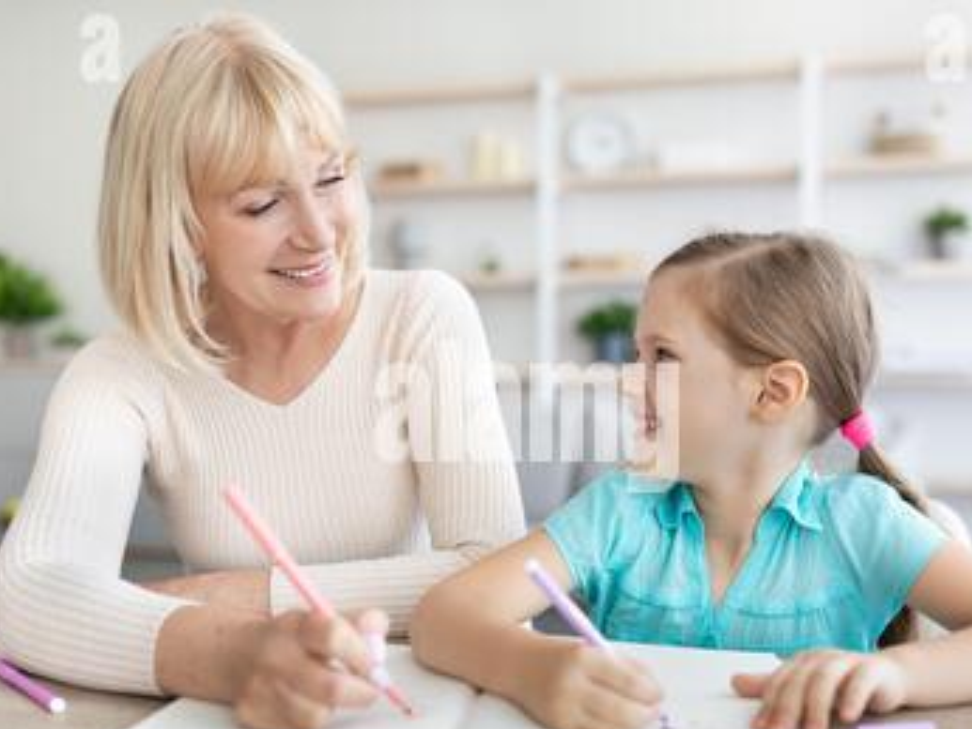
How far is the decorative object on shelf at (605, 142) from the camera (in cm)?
469.1
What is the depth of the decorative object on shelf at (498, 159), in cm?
471.9
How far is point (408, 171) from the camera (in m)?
4.76
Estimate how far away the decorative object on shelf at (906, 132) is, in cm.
428.9
